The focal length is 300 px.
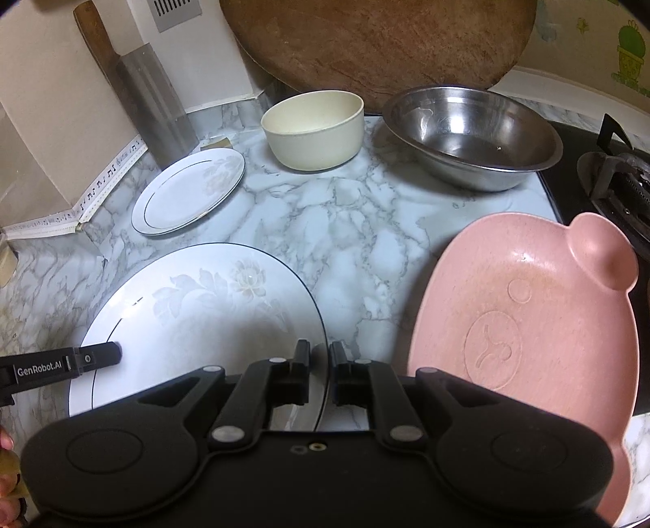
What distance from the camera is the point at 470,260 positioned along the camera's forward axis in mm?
185

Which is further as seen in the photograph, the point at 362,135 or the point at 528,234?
the point at 362,135

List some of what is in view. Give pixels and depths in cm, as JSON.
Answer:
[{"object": "round board", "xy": [378, 45], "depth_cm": 27.6}]

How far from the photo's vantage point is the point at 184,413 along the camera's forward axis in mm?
61

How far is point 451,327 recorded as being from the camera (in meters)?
0.173

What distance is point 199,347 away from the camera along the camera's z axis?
0.188m

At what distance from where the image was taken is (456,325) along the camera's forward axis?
174mm

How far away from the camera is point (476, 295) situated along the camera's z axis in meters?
0.183

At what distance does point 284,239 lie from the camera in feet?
0.855

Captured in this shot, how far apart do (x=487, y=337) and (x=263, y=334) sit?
0.142m

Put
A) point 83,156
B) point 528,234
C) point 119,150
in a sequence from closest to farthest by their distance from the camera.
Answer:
point 528,234
point 83,156
point 119,150

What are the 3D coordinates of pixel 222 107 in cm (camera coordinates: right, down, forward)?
(-14.1, -24.6, 37.8)

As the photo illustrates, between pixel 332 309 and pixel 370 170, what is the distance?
16.3cm

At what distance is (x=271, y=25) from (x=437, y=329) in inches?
14.31

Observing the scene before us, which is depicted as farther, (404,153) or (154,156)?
(154,156)

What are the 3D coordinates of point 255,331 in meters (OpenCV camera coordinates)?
(-0.039, 0.034, 0.182)

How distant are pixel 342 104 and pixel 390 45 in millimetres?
99

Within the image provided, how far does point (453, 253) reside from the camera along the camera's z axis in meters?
0.180
